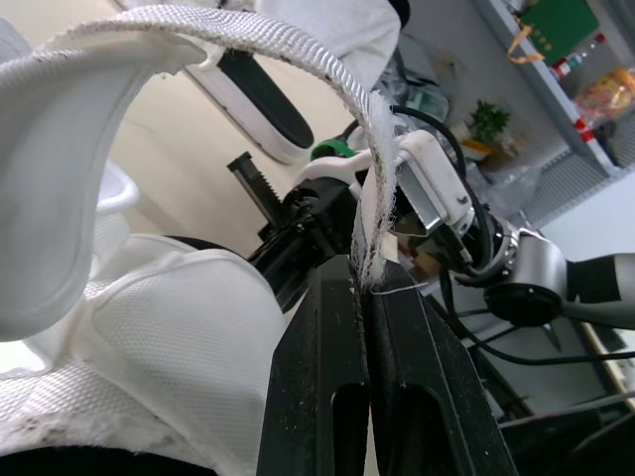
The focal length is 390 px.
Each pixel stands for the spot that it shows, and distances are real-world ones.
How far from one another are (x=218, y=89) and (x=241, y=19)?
0.308m

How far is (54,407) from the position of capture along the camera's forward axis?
0.082 m

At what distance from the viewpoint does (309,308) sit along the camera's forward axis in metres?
0.072

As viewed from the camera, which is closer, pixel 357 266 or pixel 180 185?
pixel 357 266

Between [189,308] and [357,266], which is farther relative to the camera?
[189,308]

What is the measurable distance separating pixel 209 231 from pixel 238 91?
159 mm

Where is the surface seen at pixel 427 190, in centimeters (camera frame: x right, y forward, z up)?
(4.6, 16.4, 2.0)

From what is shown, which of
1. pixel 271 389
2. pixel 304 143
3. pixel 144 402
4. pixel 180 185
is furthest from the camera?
pixel 304 143

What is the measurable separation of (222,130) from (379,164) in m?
0.289

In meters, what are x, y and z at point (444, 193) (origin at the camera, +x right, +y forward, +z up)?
(0.053, 0.164, 0.019)

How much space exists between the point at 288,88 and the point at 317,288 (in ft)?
1.475

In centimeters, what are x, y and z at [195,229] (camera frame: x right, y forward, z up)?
(-7.6, 24.3, 0.5)

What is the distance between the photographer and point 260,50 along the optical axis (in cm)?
6.0

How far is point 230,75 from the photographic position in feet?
1.126

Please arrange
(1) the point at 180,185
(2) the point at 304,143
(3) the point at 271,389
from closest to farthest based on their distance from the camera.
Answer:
1. (3) the point at 271,389
2. (1) the point at 180,185
3. (2) the point at 304,143

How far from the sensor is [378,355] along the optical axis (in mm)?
65

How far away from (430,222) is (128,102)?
0.125 meters

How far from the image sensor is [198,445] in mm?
92

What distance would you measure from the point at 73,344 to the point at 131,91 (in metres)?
0.059

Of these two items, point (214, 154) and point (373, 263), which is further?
point (214, 154)

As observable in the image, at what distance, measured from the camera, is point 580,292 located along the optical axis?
335mm

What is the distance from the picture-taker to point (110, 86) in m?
0.069

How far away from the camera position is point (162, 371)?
9.4cm
